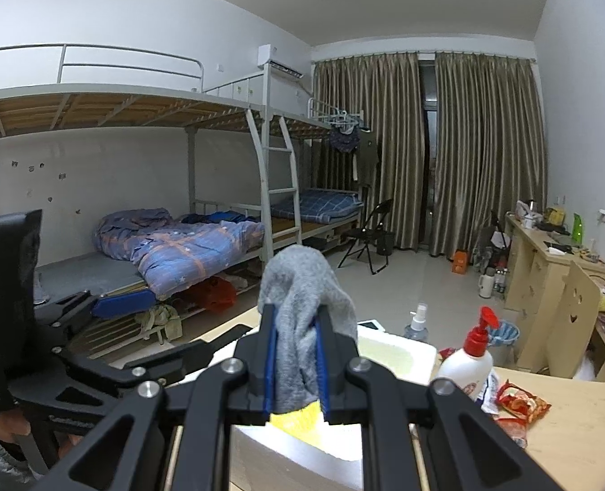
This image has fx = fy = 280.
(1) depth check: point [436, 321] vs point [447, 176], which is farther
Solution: point [447, 176]
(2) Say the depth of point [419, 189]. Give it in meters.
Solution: 3.31
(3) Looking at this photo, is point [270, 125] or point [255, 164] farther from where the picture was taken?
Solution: point [255, 164]
